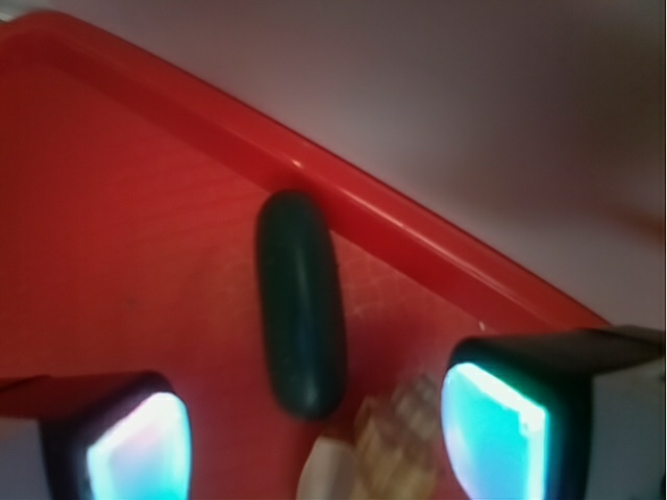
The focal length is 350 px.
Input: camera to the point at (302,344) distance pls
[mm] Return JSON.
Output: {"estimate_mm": 110}
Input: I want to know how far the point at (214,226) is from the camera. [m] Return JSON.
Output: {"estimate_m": 0.137}
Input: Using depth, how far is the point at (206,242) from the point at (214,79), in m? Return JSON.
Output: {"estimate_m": 0.069}
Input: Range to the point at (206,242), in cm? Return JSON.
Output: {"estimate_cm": 13.6}
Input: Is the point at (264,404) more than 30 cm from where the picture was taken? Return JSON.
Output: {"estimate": false}
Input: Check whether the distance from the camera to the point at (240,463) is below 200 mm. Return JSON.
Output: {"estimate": true}
